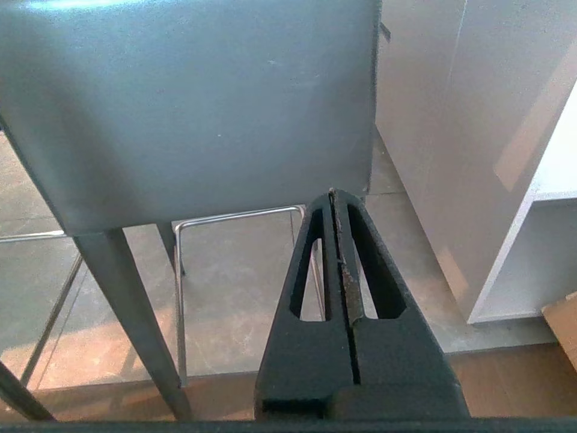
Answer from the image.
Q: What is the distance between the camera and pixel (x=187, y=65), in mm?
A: 353 millimeters
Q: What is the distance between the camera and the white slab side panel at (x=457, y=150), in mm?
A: 806 millimeters
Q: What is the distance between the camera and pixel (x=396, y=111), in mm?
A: 1235 millimeters
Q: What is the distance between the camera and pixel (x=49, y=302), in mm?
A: 1092 millimeters
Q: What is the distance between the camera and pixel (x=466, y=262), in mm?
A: 812 millimeters
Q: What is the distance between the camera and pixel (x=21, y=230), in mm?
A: 1335 millimeters
